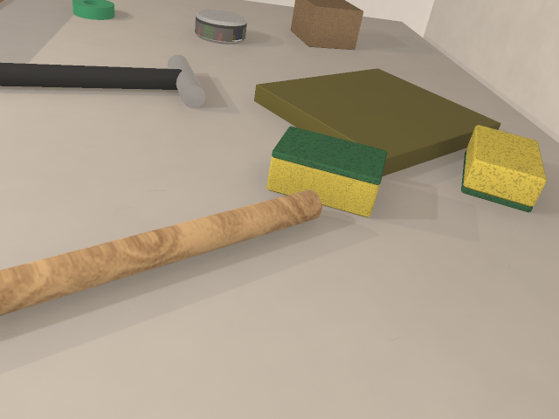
> The box at pixel (x=327, y=24): less than 2 metres from camera? Write 1 for yes and 0 for no.
1
> Check whether the spot at (x=210, y=125) lies at a greater depth than the spot at (x=146, y=323). Write 1 for yes and 0 for no.
1
> Judging from the image, how far is the hammer at pixel (x=108, y=78) from the box at pixel (x=327, y=24)? Report lengths in metres. A rough figure will do.
0.44 metres
> Looking at this photo, what's the depth of the hammer at pixel (x=108, y=78)? Report lengths in metres. A rough figure will do.
0.56 metres
> What's the distance from my viewpoint to the spot at (x=417, y=98)? Report lengths in metres. A rough figure will do.
0.65 metres
> Compute the norm of the vector from the spot at (x=197, y=209) to the spot at (x=341, y=48). Report lengths in metres. A rough figure will do.
0.59 metres
> How far does the camera sit from the spot at (x=341, y=48)? Report lengths in metres. A rough figure will do.
0.89 metres
> For this image, determine the depth of the spot at (x=50, y=330). Report lengths in metres. A rough figure will do.
0.28 metres
